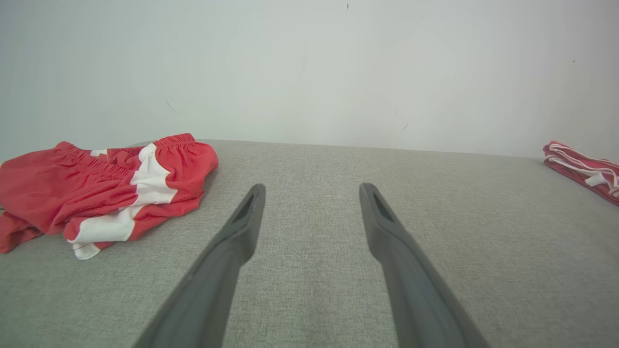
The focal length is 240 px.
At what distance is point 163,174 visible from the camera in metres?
0.252

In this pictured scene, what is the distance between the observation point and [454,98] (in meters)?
0.568

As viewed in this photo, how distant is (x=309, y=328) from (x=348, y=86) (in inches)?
20.32

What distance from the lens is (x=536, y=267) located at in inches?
8.64

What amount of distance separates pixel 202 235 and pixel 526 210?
1.283 ft

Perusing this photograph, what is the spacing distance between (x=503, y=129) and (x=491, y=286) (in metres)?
0.588

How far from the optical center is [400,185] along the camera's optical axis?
322mm

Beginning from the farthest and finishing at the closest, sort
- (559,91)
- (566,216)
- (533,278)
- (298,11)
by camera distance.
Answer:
1. (559,91)
2. (298,11)
3. (566,216)
4. (533,278)

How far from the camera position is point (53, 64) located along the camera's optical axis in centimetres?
50.3

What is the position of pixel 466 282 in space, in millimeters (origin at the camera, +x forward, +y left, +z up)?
(203, -139, -88)

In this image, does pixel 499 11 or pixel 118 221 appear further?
pixel 499 11

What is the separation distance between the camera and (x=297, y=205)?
274 mm

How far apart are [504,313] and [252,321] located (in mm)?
202

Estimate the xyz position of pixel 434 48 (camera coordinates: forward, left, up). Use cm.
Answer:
(51.4, -27.8, 30.4)

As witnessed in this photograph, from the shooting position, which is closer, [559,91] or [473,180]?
[473,180]

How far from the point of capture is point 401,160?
398 mm

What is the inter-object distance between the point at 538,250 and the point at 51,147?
3.363ft

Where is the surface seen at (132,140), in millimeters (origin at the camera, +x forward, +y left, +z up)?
(596, 463, 113)

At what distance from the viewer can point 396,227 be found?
80 millimetres

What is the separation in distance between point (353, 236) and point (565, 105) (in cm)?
75.9

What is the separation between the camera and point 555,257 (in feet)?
0.753

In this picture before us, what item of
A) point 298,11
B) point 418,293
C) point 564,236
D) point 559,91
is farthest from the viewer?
point 559,91

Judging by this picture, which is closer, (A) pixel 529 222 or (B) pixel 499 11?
(A) pixel 529 222
